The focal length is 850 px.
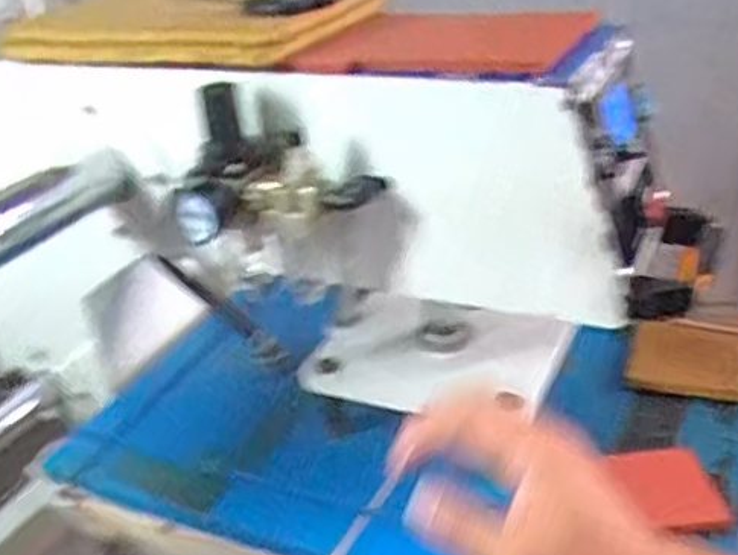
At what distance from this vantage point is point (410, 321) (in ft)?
2.351

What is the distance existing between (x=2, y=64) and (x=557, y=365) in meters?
0.510

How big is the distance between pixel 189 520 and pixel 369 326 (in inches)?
8.44

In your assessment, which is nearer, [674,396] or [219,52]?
[219,52]

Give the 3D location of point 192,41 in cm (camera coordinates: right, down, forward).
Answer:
(-12.2, -16.3, 59.0)

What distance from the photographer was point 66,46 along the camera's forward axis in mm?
642

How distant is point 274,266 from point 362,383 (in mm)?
122

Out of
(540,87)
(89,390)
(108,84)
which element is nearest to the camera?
(540,87)

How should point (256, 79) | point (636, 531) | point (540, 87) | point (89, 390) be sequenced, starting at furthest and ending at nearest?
point (89, 390) → point (256, 79) → point (540, 87) → point (636, 531)

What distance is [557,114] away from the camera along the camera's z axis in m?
0.499

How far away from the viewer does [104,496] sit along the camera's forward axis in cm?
70.9

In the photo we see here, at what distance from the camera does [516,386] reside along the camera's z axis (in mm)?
691

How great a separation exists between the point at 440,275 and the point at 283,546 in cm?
23.5

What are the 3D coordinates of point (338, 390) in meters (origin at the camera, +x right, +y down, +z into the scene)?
(-0.024, 0.091, 0.686)

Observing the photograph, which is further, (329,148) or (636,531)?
(329,148)

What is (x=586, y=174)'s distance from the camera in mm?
515

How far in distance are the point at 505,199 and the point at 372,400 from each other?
21.0 centimetres

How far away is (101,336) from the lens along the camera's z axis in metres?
0.838

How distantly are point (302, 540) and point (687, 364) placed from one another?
35.9 cm

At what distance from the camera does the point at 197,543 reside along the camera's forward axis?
67.8 cm

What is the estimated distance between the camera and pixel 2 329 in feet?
2.876

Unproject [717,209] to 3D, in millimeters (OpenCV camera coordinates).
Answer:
(963, -189, 2352)

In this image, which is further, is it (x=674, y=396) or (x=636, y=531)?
(x=674, y=396)
